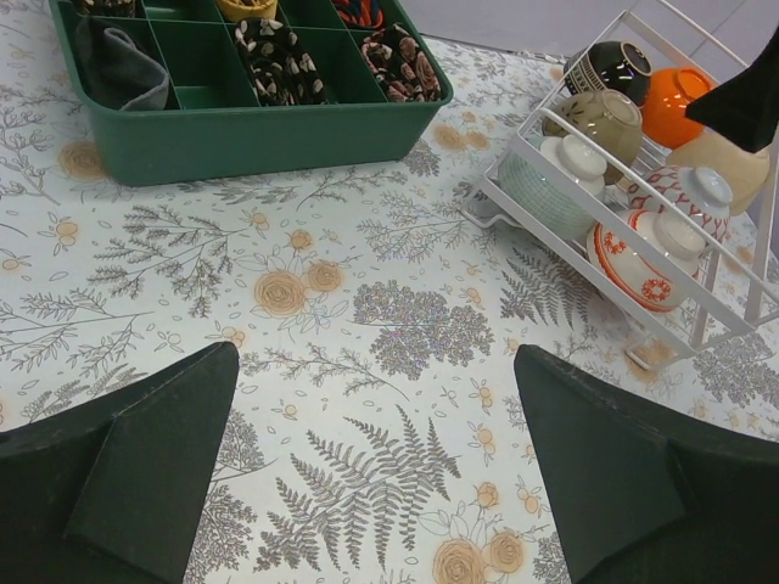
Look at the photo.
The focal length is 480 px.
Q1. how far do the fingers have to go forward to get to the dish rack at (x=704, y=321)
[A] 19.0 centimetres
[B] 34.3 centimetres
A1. A

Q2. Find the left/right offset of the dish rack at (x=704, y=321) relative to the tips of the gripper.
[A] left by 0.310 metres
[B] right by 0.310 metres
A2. B

